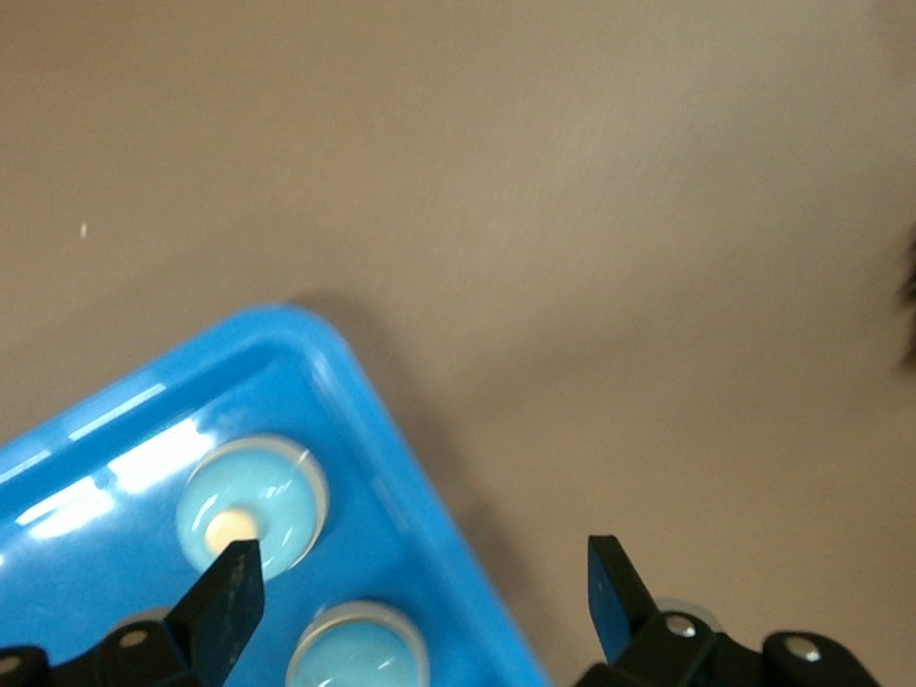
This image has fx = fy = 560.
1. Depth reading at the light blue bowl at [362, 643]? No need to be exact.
Approx. 243 mm.
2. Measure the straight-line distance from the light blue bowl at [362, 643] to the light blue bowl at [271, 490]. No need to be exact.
Approx. 81 mm.
